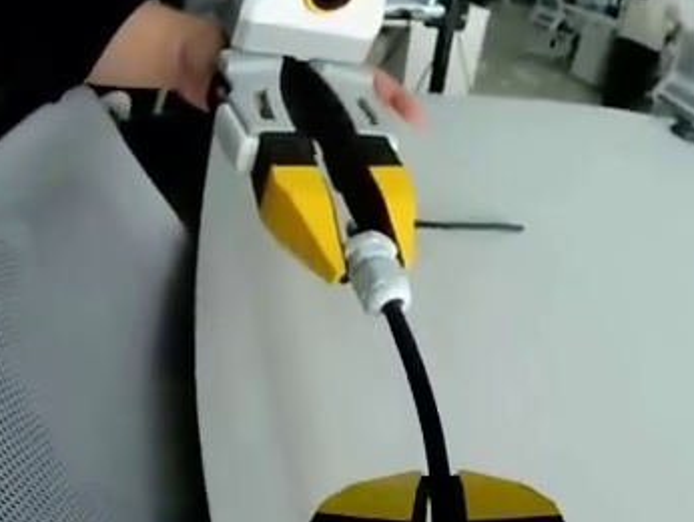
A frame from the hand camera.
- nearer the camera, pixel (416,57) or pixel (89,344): pixel (89,344)
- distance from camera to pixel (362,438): 24 cm
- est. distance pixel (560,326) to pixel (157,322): 31 cm
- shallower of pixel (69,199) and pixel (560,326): pixel (69,199)
